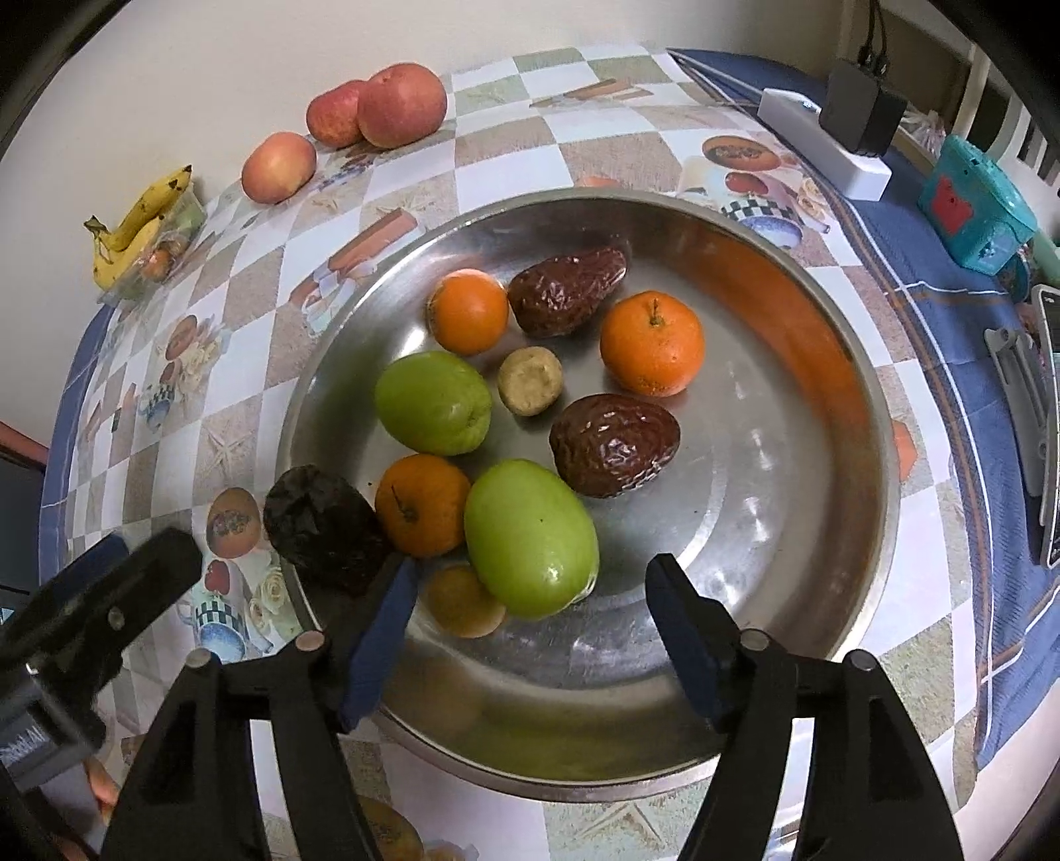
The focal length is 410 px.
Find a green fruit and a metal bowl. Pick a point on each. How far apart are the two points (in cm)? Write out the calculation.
Green fruit: at (528, 530), depth ≈ 11.3 cm
Metal bowl: at (774, 503), depth ≈ 13.5 cm
Offset across the image ≈ 9.5 cm
Depth offset = 13.5 - 11.3 = 2.2 cm
Straight-line distance = √(offset across the image² + depth offset²) = √(9.5² + 2.2²) = 9.8 cm
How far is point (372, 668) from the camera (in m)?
0.076
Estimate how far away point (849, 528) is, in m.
0.109
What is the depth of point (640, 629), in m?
0.134
